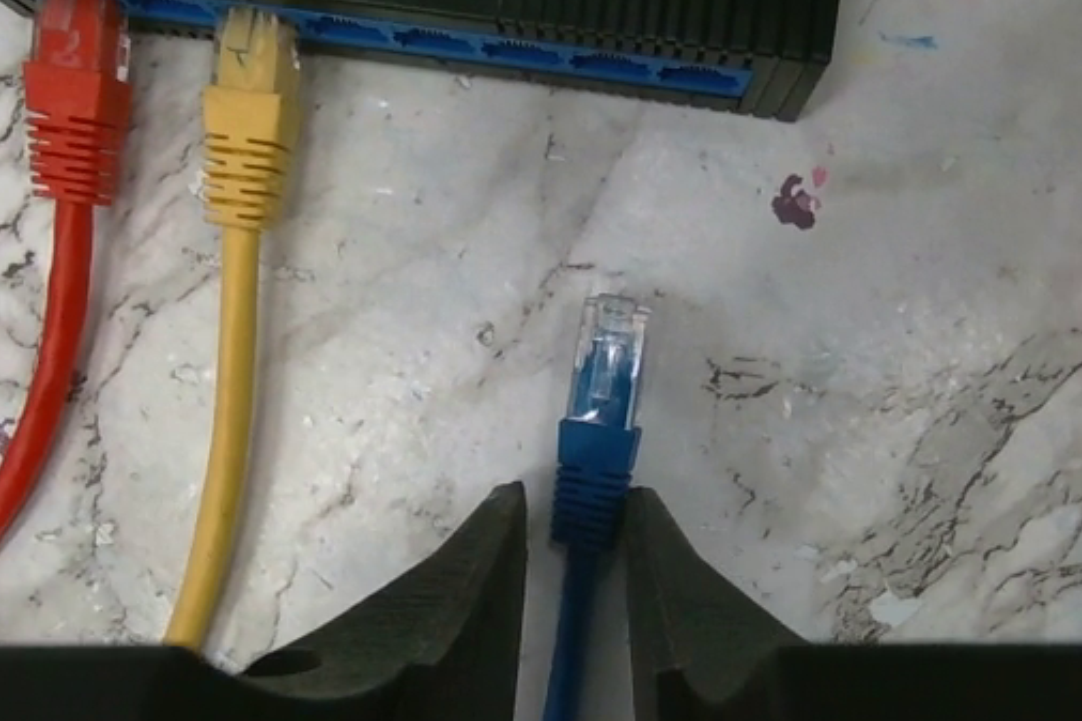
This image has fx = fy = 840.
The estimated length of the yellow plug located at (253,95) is 3.4cm.
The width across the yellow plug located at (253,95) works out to 1.4cm.
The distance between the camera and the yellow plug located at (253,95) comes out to 13.4cm.
